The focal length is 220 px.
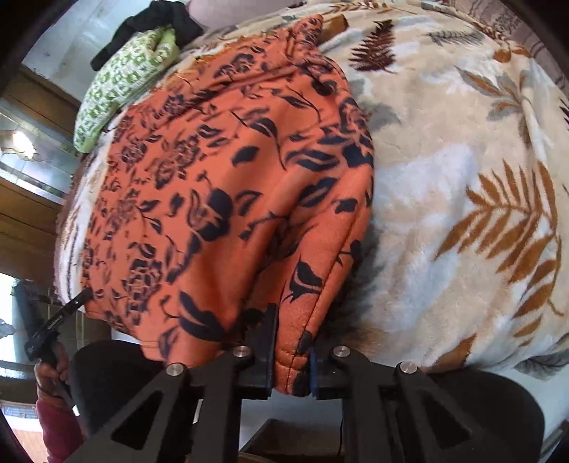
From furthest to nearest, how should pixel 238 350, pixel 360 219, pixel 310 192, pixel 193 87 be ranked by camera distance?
pixel 193 87 → pixel 310 192 → pixel 360 219 → pixel 238 350

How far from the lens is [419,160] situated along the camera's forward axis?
0.356 ft

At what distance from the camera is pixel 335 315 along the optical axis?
122 millimetres

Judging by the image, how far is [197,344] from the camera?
107 millimetres

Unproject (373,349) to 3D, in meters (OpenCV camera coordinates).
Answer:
(0.047, 0.054, 0.106)

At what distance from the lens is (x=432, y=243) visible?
9.6 centimetres

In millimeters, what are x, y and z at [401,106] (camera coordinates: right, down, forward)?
(86, -110, 123)

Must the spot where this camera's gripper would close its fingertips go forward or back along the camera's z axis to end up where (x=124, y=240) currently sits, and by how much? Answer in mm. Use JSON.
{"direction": "forward", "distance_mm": 75}

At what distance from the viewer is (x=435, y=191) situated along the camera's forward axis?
0.10 m

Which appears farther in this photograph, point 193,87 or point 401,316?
point 193,87

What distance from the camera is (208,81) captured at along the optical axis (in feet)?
0.73

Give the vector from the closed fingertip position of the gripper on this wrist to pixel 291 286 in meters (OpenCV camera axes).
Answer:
(0.000, -0.021, -0.033)

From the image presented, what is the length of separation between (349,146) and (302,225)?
0.06 metres

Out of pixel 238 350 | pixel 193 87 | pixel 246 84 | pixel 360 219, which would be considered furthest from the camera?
pixel 193 87

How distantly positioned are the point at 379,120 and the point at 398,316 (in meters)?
0.13

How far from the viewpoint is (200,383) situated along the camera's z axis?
2.40 inches

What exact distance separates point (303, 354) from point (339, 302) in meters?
0.05

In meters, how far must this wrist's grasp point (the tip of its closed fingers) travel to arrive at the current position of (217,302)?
0.04

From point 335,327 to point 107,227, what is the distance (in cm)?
31.4

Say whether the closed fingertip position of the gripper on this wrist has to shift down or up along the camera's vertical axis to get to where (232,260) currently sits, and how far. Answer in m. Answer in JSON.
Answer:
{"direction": "up", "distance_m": 0.031}

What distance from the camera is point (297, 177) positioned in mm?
119

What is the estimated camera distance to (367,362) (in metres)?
0.07

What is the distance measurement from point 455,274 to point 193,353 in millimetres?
148

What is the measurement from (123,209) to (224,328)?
22.6 centimetres

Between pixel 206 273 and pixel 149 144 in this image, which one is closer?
pixel 206 273

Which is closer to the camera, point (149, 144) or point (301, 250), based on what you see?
point (301, 250)

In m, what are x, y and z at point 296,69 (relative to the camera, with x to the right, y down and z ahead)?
(0.008, -0.189, 0.170)
